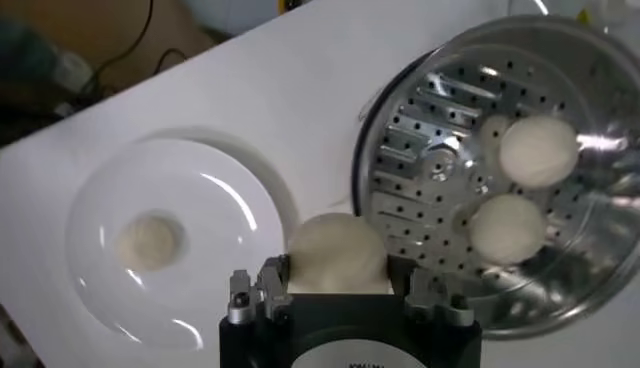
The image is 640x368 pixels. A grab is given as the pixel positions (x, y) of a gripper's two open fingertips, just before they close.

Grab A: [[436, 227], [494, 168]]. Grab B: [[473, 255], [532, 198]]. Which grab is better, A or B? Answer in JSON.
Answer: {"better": "B", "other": "misses"}

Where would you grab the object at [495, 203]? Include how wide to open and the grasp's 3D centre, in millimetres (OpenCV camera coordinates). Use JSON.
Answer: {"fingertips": [[485, 264], [521, 190]], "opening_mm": 90, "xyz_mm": [197, 44, 362]}

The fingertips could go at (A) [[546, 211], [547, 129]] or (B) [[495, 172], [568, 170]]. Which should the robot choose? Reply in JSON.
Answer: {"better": "B", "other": "finger_hits_object"}

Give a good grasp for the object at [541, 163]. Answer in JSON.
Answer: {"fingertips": [[527, 194], [538, 109]]}

